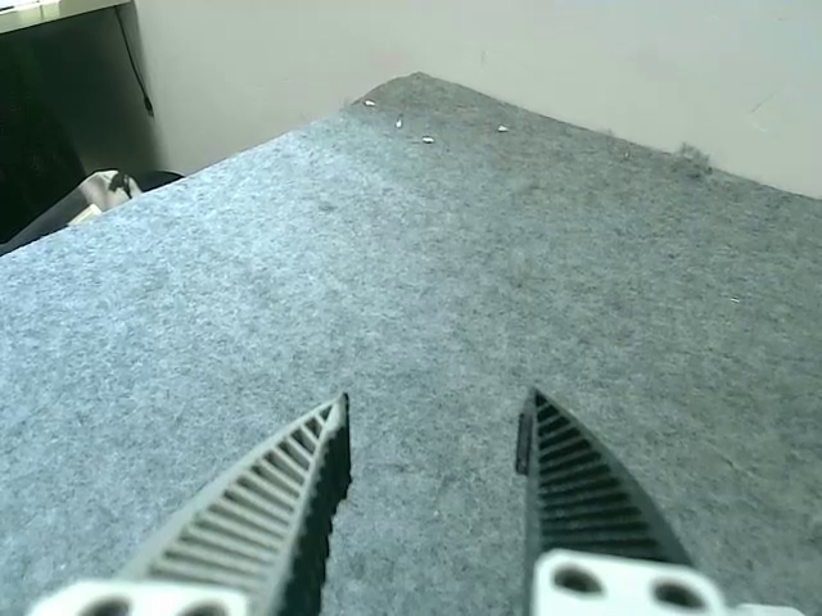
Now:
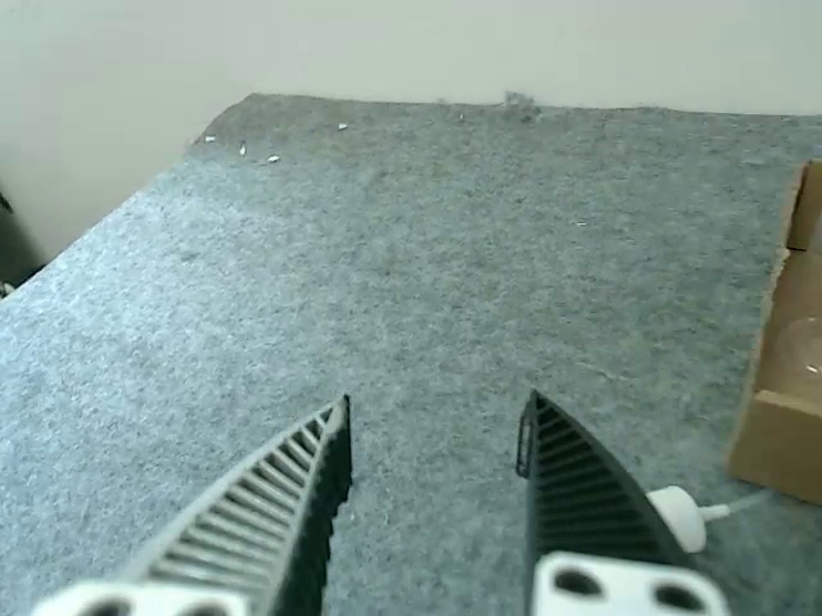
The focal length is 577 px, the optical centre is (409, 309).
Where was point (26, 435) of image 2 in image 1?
[140, 324]
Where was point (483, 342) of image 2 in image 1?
[605, 386]
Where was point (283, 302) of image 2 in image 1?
[408, 279]
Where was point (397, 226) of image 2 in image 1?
[538, 242]
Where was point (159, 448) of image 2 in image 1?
[261, 379]
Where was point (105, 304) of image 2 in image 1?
[239, 227]
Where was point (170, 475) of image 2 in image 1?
[265, 408]
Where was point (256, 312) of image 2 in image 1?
[380, 281]
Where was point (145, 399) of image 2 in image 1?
[257, 329]
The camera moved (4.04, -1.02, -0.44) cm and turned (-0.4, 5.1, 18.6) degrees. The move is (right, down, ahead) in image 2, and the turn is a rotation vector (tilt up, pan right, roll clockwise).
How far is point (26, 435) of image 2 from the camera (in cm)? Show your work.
Same point in image 1: (140, 324)
Lens distortion: small
With the camera's turn undone = (140, 324) rotated by (0.4, -5.1, -18.6) degrees = (95, 418)
Shift in x = 95 - 26 = 69 px
Pixels from centre = 95 - 409 = -314 px
Depth = (focal length × move right - pixels from centre × move ahead) / shift = (577 × 4.04 - (-314) × (-0.44)) / 69 = (2331.08 - 138.16) / 69 = 2192.92 / 69 = 31.8 cm
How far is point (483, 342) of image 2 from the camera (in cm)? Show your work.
Same point in image 1: (605, 386)
Lens distortion: small
With the camera's turn undone = (605, 386) rotated by (0.4, -5.1, -18.6) degrees = (563, 323)
Shift in x = 563 - 483 = 80 px
Pixels from centre = 563 - 409 = 154 px
Depth = (focal length × move right - pixels from centre × move ahead) / shift = (577 × 4.04 - 154 × (-0.44)) / 80 = (2331.08 - (-67.76)) / 80 = 2398.84 / 80 = 30.0 cm
